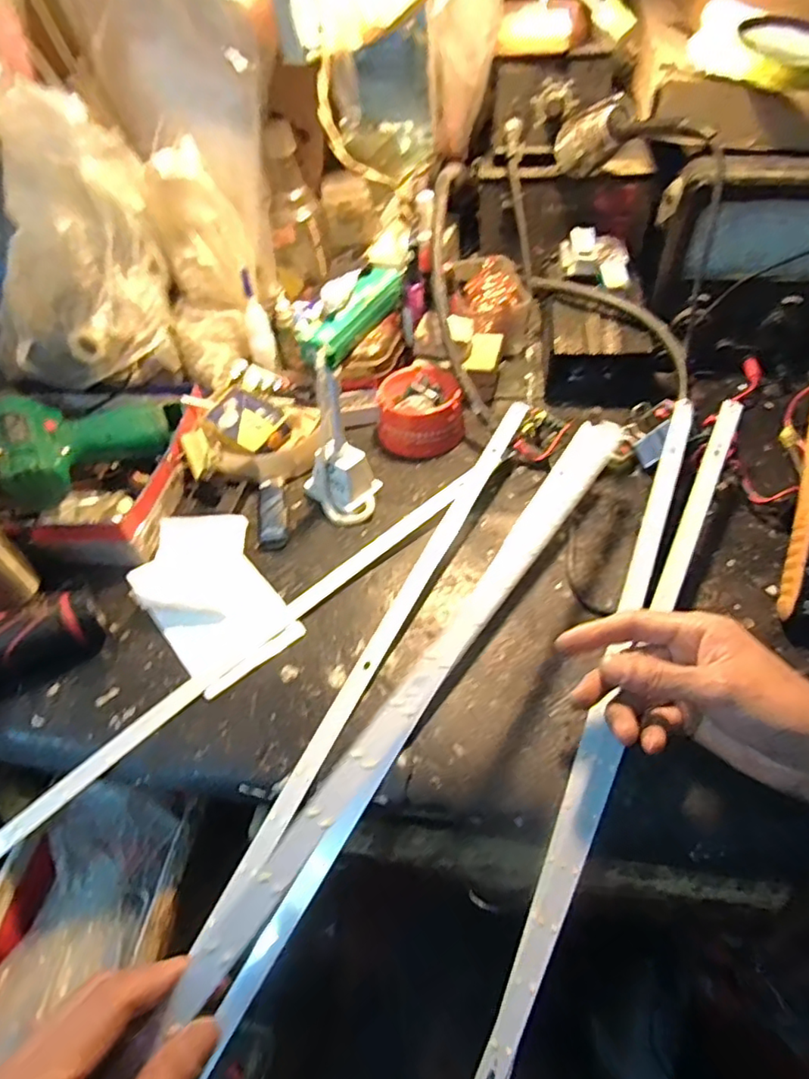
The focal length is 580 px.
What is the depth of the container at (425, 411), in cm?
57.9
